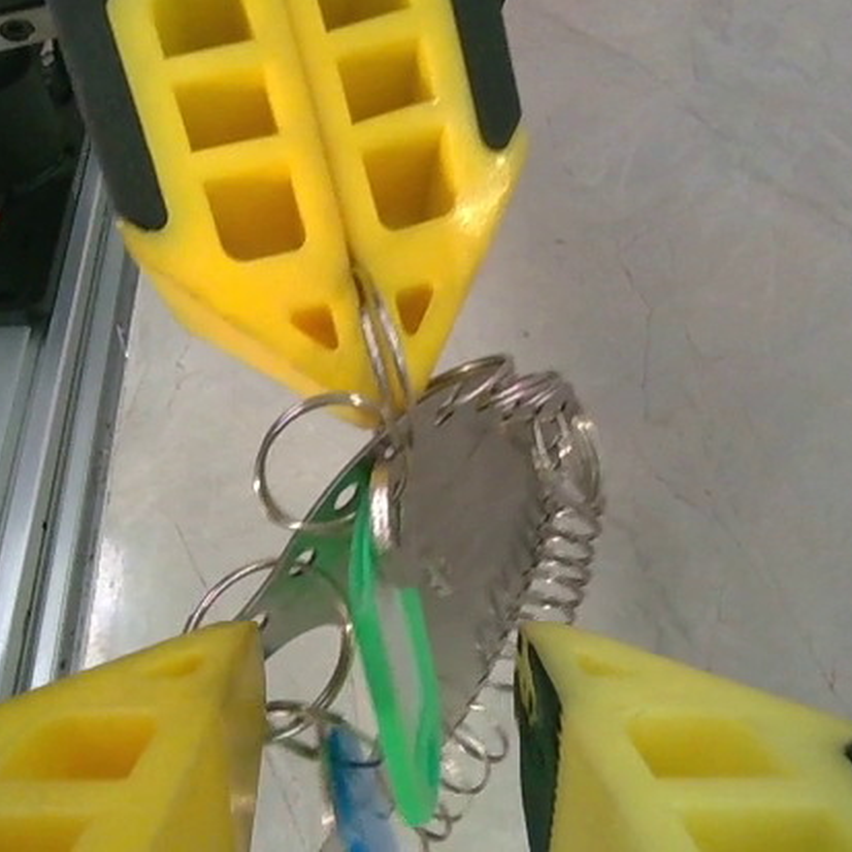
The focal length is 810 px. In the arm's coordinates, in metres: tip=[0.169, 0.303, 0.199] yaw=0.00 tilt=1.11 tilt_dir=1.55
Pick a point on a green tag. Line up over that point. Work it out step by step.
Green tag: at (392, 657)
Spot straight below the gripper: (391, 665)
Error right in the picture ≈ 0.000 m
Error up in the picture ≈ 0.001 m
Picture right, in the arm's axes = (cos(yaw), sin(yaw)) = (cos(0.00), sin(0.00)) = (1.000, 0.000)
Picture up, in the arm's axes = (-sin(yaw), cos(yaw)) = (0.000, 1.000)
Move = error right × picture right + error up × picture up = 0.000 × (1.000, 0.000) + 0.001 × (0.000, 1.000) = (0.000, 0.001) m
Target = tip + move = (0.169, 0.303) + (0.000, 0.001) = (0.169, 0.304) m
Distance to move = √(0.000² + 0.001²) = 0.001 m
Lined up to begin with (within 0.02 m)? 0.001 < 0.02, so yes
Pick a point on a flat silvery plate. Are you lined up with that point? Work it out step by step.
Flat silvery plate: at (454, 492)
Spot straight below the gripper: (391, 665)
Error right in the picture ≈ 0.009 m
Error up in the picture ≈ 0.021 m
Picture right, in the arm's axes = (cos(yaw), sin(yaw)) = (cos(0.00), sin(0.00)) = (1.000, 0.000)
Picture up, in the arm's axes = (-sin(yaw), cos(yaw)) = (0.000, 1.000)
Move = error right × picture right + error up × picture up = 0.009 × (1.000, 0.000) + 0.021 × (0.000, 1.000) = (0.009, 0.021) m
Target = tip + move = (0.169, 0.303) + (0.009, 0.021) = (0.178, 0.324) m
Distance to move = √(0.009² + 0.021²) = 0.023 m
Lined up (within 0.02 m)? 0.023 ≥ 0.02, so no
